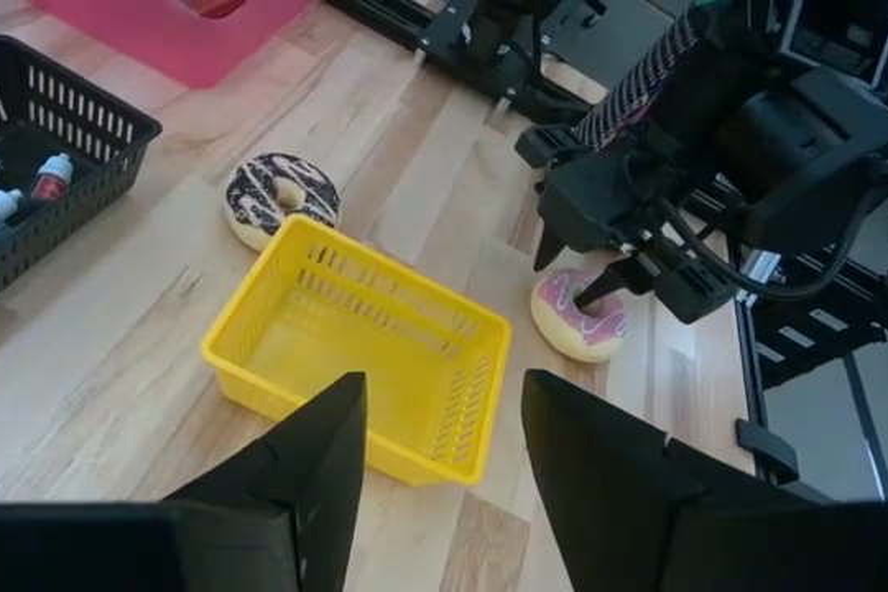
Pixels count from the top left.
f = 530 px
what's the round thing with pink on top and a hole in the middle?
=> it looks like a donut with pink icing, possibly a toy one.
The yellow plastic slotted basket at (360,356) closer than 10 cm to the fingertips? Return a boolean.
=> false
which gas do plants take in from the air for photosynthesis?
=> carbon dioxide
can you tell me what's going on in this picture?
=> a robot arm is reaching down to a donut on a wooden surface, with baskets and another donut nearby and a black gripper in the foreground.
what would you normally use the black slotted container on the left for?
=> it's normally used for holding and organizing small items.
